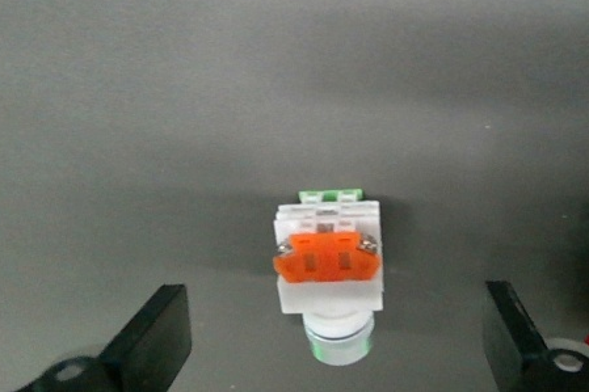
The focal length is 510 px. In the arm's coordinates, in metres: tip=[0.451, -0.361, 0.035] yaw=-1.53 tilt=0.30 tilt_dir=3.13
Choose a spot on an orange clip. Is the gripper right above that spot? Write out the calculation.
Orange clip: pixel (320, 256)
Spot straight below the gripper: (341, 279)
Error right in the image: about -0.007 m
Error up in the image: about 0.009 m
Image right, in the arm's axes = (cos(yaw), sin(yaw)) = (cos(-1.53), sin(-1.53)) = (0.041, -0.999)
Image up, in the arm's axes = (-sin(yaw), cos(yaw)) = (0.999, 0.041)
Move = error right * image right + error up * image up = -0.007 * (0.041, -0.999) + 0.009 * (0.999, 0.041) = (0.009, 0.007) m
New position = tip + move = (0.451, -0.361) + (0.009, 0.007) = (0.460, -0.354) m
Distance to move = sqrt(0.009^2 + 0.007^2) = 0.011 m
Lined up (within 0.02 m)? 0.011 < 0.02, so yes
